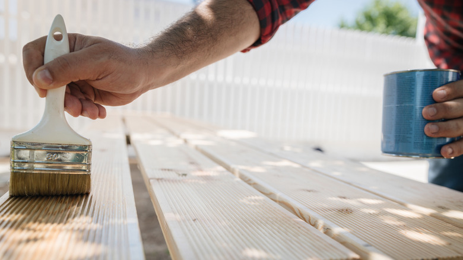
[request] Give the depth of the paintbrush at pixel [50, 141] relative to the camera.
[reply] About 444mm.
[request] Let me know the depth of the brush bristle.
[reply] About 453mm.
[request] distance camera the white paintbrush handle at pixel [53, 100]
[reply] About 456mm.
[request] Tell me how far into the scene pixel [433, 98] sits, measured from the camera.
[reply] About 485mm.
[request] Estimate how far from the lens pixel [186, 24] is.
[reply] About 620mm.
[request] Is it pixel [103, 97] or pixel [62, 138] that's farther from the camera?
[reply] Pixel [103, 97].
